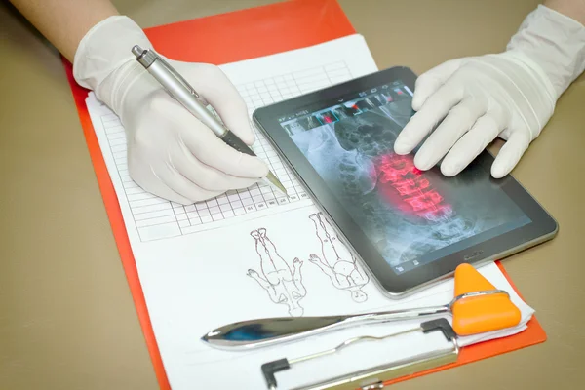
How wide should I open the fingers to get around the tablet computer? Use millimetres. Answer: Close to 121 mm.
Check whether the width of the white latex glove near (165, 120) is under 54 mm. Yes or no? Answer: No.
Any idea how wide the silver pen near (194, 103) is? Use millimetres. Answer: About 11 mm.
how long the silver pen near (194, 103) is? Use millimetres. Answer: Around 132 mm, longest side.
